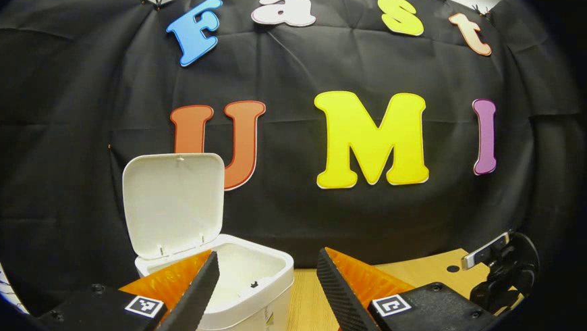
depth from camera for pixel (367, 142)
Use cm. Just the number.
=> 57.6
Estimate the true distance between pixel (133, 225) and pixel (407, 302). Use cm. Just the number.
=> 32.4
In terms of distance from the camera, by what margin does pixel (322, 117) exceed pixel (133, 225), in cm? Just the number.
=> 35.4
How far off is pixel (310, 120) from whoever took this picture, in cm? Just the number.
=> 59.1
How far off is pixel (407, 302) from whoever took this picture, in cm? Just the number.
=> 6.3
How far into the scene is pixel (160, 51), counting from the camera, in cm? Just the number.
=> 61.2
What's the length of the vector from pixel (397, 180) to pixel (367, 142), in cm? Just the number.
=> 15.5
